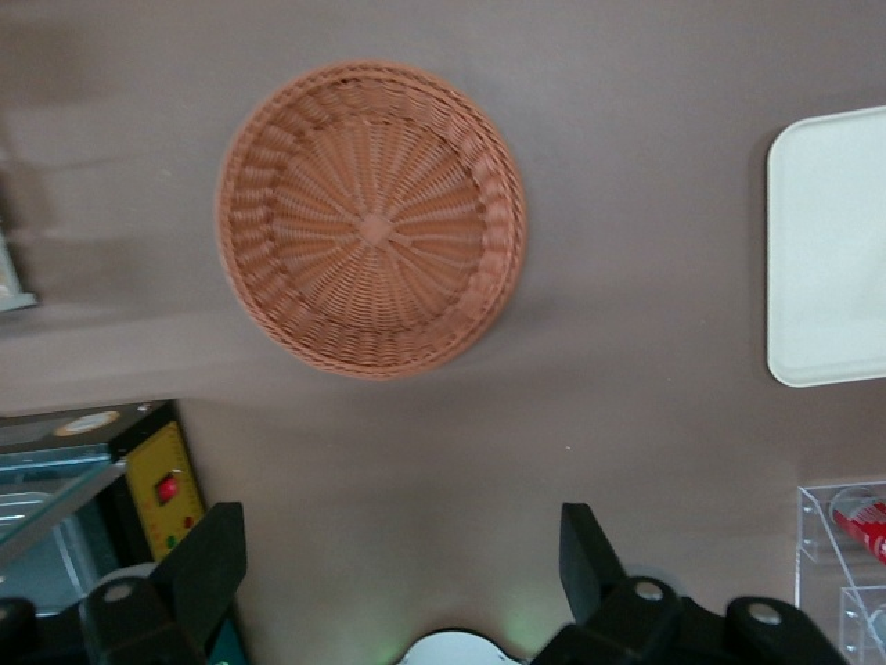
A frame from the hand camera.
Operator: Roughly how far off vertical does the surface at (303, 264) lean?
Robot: approximately 83 degrees
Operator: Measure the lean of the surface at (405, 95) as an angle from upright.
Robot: approximately 38 degrees
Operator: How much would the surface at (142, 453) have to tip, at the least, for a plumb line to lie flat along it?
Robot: approximately 3 degrees
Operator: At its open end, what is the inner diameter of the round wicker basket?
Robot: approximately 27.4 cm
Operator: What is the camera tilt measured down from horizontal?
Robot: approximately 75 degrees
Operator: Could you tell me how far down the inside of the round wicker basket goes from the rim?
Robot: approximately 4.8 cm
